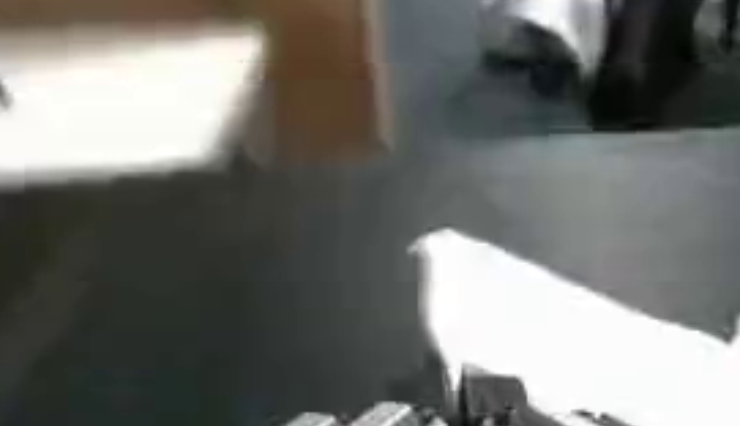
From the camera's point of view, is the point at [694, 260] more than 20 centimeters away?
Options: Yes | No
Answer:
Yes
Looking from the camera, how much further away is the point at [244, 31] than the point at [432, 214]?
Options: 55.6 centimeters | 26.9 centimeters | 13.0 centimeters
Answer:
55.6 centimeters
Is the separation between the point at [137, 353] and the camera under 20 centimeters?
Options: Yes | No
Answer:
No
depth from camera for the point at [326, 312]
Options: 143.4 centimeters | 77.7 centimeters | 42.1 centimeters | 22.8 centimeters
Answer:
42.1 centimeters
